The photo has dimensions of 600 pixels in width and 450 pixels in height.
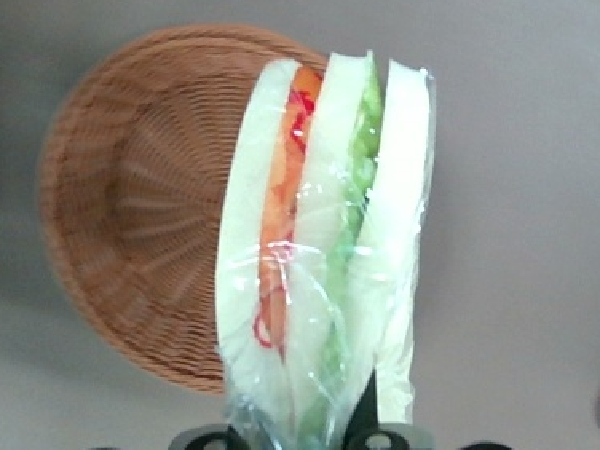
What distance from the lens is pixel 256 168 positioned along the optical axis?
161mm

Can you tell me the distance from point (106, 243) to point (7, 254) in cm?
11.0

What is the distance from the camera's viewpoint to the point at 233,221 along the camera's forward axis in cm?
15.5

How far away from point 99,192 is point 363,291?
16.82 inches

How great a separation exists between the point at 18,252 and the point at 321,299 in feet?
1.69

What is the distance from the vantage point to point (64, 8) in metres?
0.52

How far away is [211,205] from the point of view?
52.2 centimetres

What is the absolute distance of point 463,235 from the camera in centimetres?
50.3

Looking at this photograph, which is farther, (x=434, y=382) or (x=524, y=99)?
(x=434, y=382)

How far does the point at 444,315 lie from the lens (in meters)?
0.53

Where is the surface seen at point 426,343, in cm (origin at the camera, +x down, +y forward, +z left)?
(10.4, 53.8, -11.1)

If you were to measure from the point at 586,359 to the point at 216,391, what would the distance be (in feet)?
1.03

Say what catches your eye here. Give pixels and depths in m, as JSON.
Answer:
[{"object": "wrapped sandwich", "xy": [329, 230], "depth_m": 0.148}, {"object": "basket", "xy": [138, 198], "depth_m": 0.535}]

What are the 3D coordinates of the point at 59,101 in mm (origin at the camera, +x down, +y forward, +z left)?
(-103, 540, 197)

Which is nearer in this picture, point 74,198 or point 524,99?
point 524,99

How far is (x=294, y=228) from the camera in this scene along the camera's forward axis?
0.15 m

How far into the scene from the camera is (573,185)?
47.2 cm

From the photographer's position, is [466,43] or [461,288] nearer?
[466,43]
